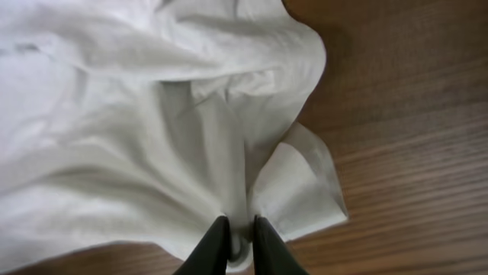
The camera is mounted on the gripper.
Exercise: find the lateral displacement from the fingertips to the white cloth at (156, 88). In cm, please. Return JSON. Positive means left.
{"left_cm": 6.8}
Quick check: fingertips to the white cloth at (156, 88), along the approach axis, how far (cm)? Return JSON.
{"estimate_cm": 12.1}
